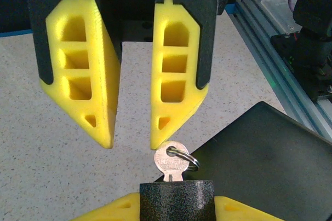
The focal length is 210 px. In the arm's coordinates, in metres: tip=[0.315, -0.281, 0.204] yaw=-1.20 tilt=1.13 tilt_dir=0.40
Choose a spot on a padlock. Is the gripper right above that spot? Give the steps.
Padlock: pixel (177, 216)
Where the gripper would land: (178, 209)
Offset right in the picture ≈ 0.000 m
Offset up in the picture ≈ -0.005 m
Picture right, in the arm's axes = (cos(yaw), sin(yaw)) = (cos(-1.20), sin(-1.20)) = (0.362, -0.932)
Picture up, in the arm's axes = (-sin(yaw), cos(yaw)) = (0.932, 0.362)
Move = offset right × picture right + offset up × picture up = 0.000 × (0.362, -0.932) + (-0.005) × (0.932, 0.362) = (-0.005, -0.002) m
Goal = tip + move = (0.315, -0.281) + (-0.005, -0.002) = (0.310, -0.283) m
Distance to move = √((-0.005)² + (-0.002)²) = 0.005 m
Lined up (within 0.02 m)? 0.005 < 0.02, so yes
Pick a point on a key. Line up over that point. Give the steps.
Key: pixel (171, 160)
Where the gripper would land: (178, 209)
Offset right in the picture ≈ -0.002 m
Offset up in the picture ≈ 0.019 m
Picture right, in the arm's axes = (cos(yaw), sin(yaw)) = (cos(-1.20), sin(-1.20)) = (0.362, -0.932)
Picture up, in the arm's axes = (-sin(yaw), cos(yaw)) = (0.932, 0.362)
Move = offset right × picture right + offset up × picture up = -0.002 × (0.362, -0.932) + 0.019 × (0.932, 0.362) = (0.017, 0.009) m
Goal = tip + move = (0.315, -0.281) + (0.017, 0.009) = (0.332, -0.272) m
Distance to move = √(0.017² + 0.009²) = 0.019 m
Lined up to begin with (within 0.02 m)? 0.019 < 0.02, so yes
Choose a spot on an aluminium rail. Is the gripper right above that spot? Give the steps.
Aluminium rail: pixel (296, 101)
Where the gripper would land: (178, 209)
Offset right in the picture ≈ 0.200 m
Offset up in the picture ≈ 0.249 m
Picture right, in the arm's axes = (cos(yaw), sin(yaw)) = (cos(-1.20), sin(-1.20)) = (0.362, -0.932)
Picture up, in the arm's axes = (-sin(yaw), cos(yaw)) = (0.932, 0.362)
Move = offset right × picture right + offset up × picture up = 0.200 × (0.362, -0.932) + 0.249 × (0.932, 0.362) = (0.304, -0.096) m
Goal = tip + move = (0.315, -0.281) + (0.304, -0.096) = (0.619, -0.377) m
Distance to move = √(0.304² + (-0.096)²) = 0.319 m
Lined up (within 0.02 m)? 0.319 ≥ 0.02, so no
